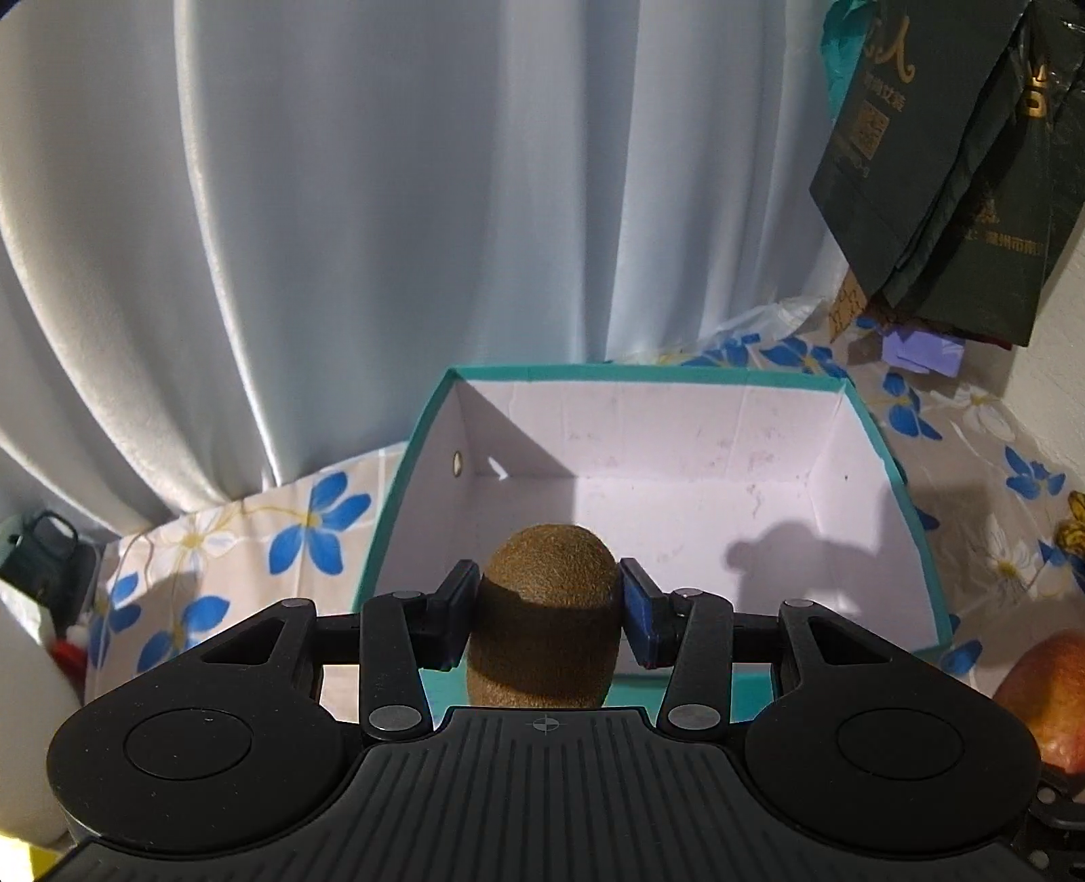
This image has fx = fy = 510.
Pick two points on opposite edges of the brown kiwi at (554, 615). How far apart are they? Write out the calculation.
Real span ≈ 3.7 cm
Opposite edges: (476, 613), (620, 618)
Span in pixels = √((620 - 476)² + (618 - 613)²) = 144 px
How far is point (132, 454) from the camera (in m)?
0.32
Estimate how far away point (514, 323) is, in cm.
45.2
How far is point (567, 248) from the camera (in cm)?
41.4
